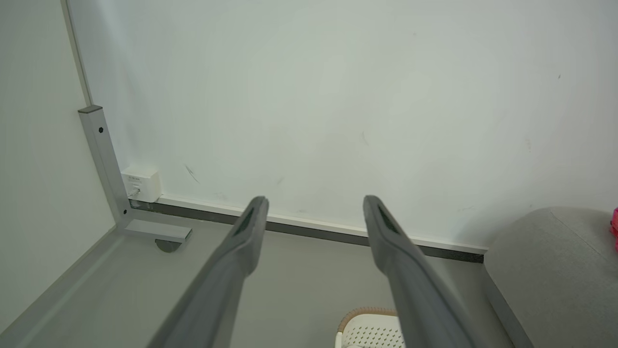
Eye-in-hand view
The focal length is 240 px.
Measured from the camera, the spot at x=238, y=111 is 59.1 centimeters away.
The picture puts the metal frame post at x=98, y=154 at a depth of 49.0 centimeters.
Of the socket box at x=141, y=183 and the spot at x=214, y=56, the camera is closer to the spot at x=214, y=56.
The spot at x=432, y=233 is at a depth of 75.5 centimeters.
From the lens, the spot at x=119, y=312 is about 49.6 centimeters away.
